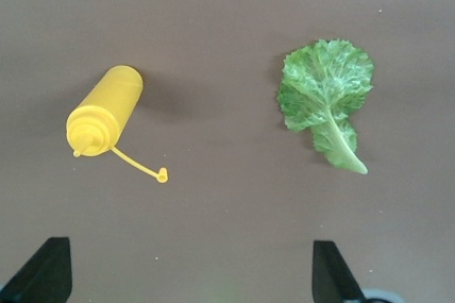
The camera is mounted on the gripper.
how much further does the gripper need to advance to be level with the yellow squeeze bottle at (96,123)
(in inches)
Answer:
7.7 in.
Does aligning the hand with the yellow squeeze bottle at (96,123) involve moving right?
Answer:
No.
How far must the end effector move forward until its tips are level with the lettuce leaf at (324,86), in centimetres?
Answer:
32.6 cm.
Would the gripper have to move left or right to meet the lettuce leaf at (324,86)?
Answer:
Right.
